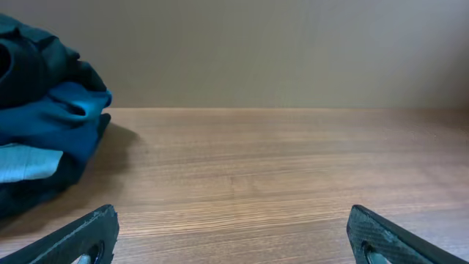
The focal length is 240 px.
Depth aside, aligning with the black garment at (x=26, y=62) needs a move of 23.2 cm left and 2.7 cm up.
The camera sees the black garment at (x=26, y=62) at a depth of 26.2 cm.
